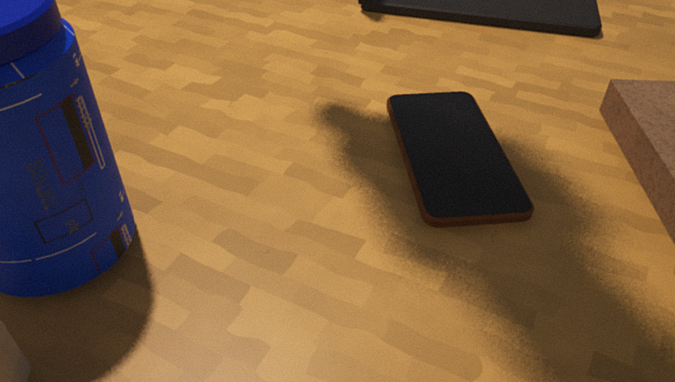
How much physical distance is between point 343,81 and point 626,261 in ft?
0.864

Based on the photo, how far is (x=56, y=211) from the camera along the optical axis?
26.9cm

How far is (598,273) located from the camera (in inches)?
12.55

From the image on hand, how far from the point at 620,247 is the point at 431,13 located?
0.331 meters

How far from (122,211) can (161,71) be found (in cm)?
21.7

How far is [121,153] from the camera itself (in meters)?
0.400

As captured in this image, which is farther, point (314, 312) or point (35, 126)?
point (314, 312)

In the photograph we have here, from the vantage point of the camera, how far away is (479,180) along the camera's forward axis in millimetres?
368

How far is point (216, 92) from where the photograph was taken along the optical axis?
1.525 ft

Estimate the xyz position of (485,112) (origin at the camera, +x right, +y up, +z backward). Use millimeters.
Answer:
(118, 63, -445)

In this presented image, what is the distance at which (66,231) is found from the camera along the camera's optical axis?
0.913 ft

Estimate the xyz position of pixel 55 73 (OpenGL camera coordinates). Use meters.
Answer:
(-0.123, 0.051, -0.241)

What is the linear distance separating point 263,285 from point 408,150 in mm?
147

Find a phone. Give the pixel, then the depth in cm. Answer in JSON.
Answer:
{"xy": [455, 161], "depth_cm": 38.3}

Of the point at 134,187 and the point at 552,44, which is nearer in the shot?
the point at 134,187

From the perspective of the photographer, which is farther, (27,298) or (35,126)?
(27,298)

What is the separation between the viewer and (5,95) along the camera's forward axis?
0.744 feet

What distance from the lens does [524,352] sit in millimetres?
279
